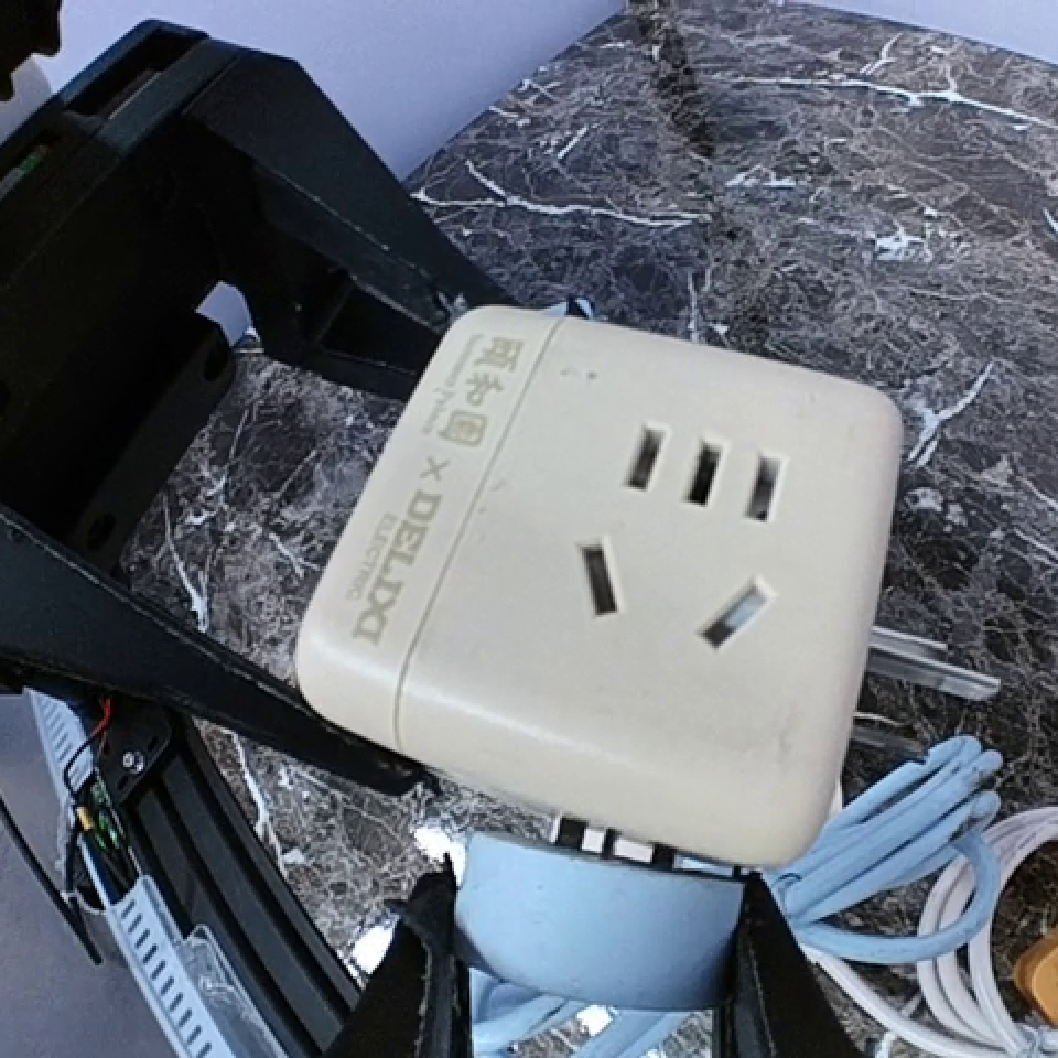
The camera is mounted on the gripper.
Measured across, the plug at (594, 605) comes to 5 centimeters.
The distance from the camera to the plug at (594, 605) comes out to 7 centimeters.
